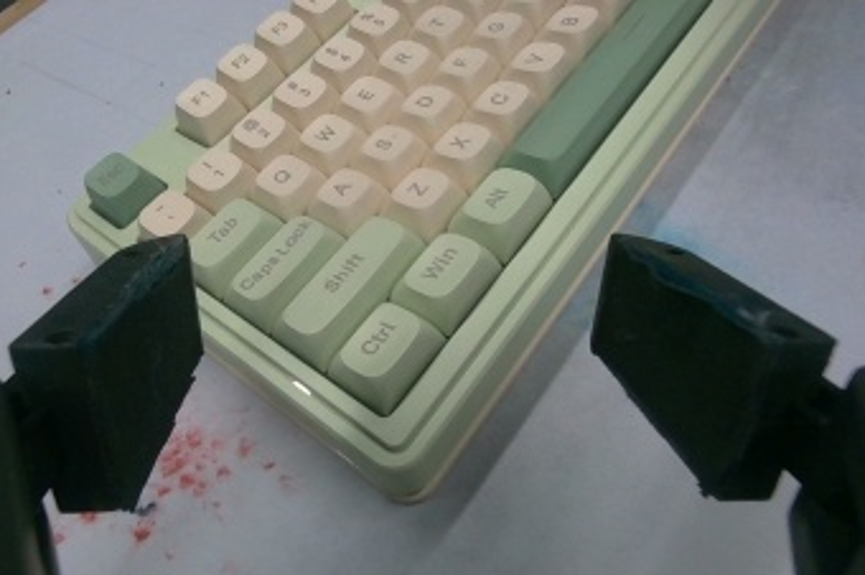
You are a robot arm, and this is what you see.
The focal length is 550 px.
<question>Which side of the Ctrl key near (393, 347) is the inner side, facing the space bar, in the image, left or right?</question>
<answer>right</answer>
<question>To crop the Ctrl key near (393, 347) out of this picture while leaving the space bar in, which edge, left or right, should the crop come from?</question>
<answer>left</answer>
